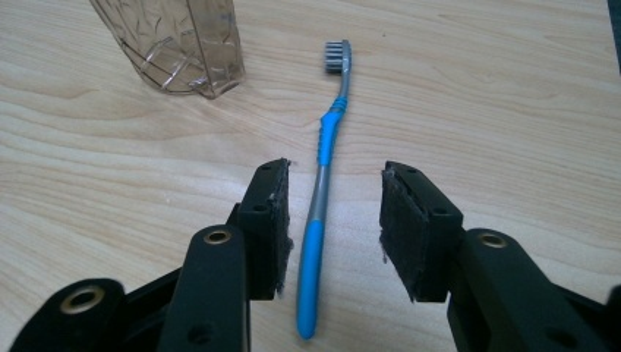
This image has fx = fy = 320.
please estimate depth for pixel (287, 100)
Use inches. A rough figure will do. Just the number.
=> 8
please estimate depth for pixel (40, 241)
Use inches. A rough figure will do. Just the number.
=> 6
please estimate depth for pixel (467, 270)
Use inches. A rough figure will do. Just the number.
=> 3
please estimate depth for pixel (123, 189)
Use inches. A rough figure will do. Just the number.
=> 7
